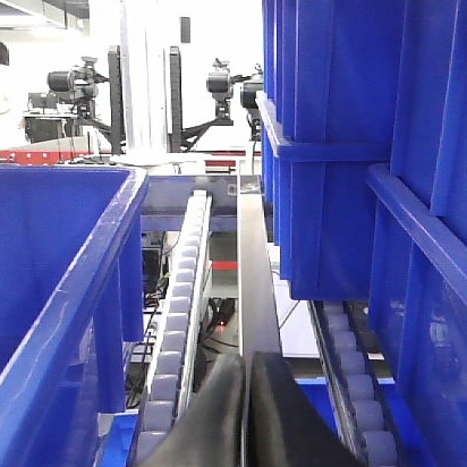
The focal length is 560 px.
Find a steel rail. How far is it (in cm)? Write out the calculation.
Location: (252, 283)
Edge pixels: (239, 278), (271, 276)
Size in the image = √((271 - 239)² + (278 - 276)²) = 32 px
Actual size ≈ 3.7 cm
Depth = focal length × actual size / size in the image = 560 × 3.7 / 32 = 64.8 cm
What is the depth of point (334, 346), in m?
0.558
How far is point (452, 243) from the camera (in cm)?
34.4
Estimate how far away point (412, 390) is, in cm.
44.5
